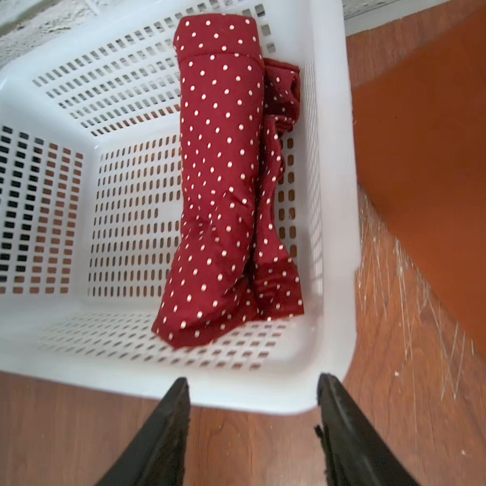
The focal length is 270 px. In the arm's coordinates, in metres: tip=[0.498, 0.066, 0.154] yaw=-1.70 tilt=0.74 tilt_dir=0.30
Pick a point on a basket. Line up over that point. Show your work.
Basket: at (67, 237)
Where the gripper would land: (295, 366)
Gap right in the image ≈ -0.283 m
Gap up in the image ≈ 0.094 m
Image right, in the arm's axes = (cos(yaw), sin(yaw)) = (cos(-1.70), sin(-1.70)) = (-0.129, -0.992)
Image up, in the arm's axes = (-sin(yaw), cos(yaw)) = (0.992, -0.129)
Move = gap right * image right + gap up * image up = -0.283 * (-0.129, -0.992) + 0.094 * (0.992, -0.129) = (0.130, 0.269) m
New position = tip + move = (0.498, 0.066) + (0.130, 0.269) = (0.628, 0.335) m
Length of the move = sqrt(0.130^2 + 0.269^2) = 0.299 m
Lined up already (within 0.02 m)? 0.299 >= 0.02, so no
